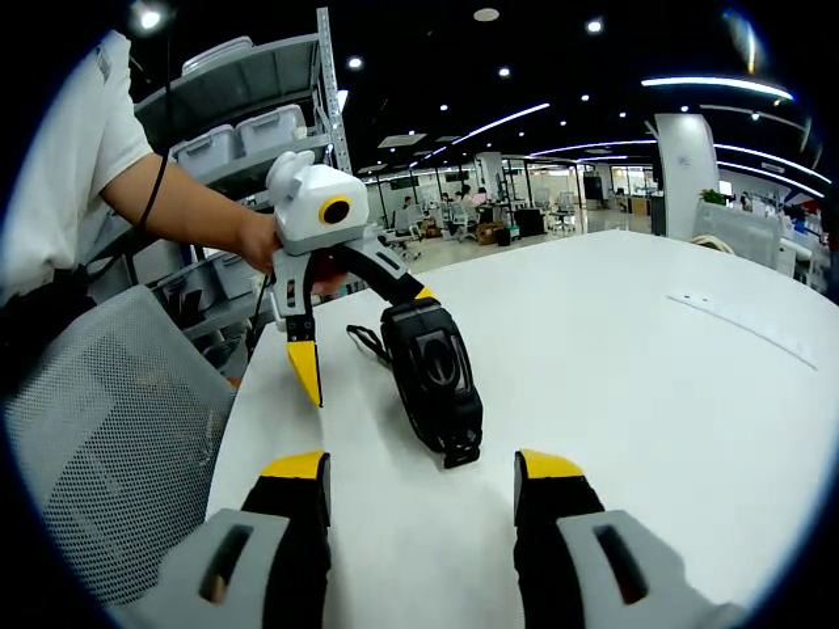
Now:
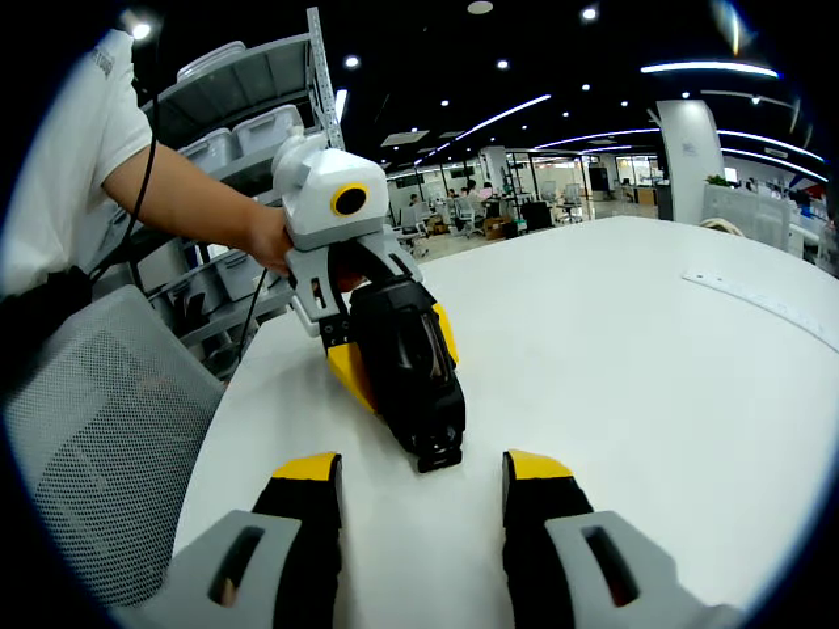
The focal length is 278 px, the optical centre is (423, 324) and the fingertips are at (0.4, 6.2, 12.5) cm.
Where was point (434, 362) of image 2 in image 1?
[460, 374]
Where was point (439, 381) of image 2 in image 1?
[462, 391]
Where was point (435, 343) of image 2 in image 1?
[461, 359]
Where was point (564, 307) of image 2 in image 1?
[559, 323]
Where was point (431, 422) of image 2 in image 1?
[454, 425]
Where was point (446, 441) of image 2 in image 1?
[466, 441]
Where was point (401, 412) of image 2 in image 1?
[430, 416]
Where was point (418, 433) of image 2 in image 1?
[442, 434]
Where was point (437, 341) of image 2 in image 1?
[462, 357]
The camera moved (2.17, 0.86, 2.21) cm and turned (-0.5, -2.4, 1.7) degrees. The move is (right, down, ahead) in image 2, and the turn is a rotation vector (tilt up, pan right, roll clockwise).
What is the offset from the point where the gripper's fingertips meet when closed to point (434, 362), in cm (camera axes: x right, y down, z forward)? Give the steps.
Same point in image 1: (460, 374)
Lens distortion: small
Corrected for the turn = (460, 374) rotated by (0.5, 2.4, -1.7) degrees = (473, 371)
Disparity in x = 473 - 434 = 39 px
Pixels from centre = 473 - 423 = 50 px
Depth = (focal length * move right - pixels from centre * move ahead) / disparity = (278 * 2.17 - 50 * 2.21) / 39 = (603.26 - 110.5) / 39 = 492.76 / 39 = 12.6 cm
Right of the camera = (x - centre x) * depth / focal length = (434 - 423) * 12.6 / 278 = 0.5 cm
Down from the camera = (y - centre y) * depth / focal length = (362 - 324) * 12.6 / 278 = 1.7 cm
From the fingertips = (right, down, depth) - fingertips = (0.5, 1.7, 12.6) - (0.4, 6.2, 12.5) = (0.1, -4.5, 0.1) cm
Is that point where the fingertips would close? no
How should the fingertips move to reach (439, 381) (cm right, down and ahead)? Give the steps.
Same point in image 1: (462, 391)
Lens distortion: small
Corrected for the turn = (462, 391) rotated by (0.5, 2.4, -1.7) degrees = (476, 388)
Disparity in x = 476 - 439 = 37 px
Pixels from centre = 476 - 423 = 53 px
Depth = (focal length * move right - pixels from centre * move ahead) / disparity = (278 * 2.17 - 53 * 2.21) / 37 = (603.26 - 117.13) / 37 = 486.13 / 37 = 13.1 cm
Right of the camera = (x - centre x) * depth / focal length = (439 - 423) * 13.1 / 278 = 0.8 cm
Down from the camera = (y - centre y) * depth / focal length = (381 - 324) * 13.1 / 278 = 2.7 cm
From the fingertips = (right, down, depth) - fingertips = (0.8, 2.7, 13.1) - (0.4, 6.2, 12.5) = (0.4, -3.5, 0.6) cm
Is that point where the fingertips would close? no
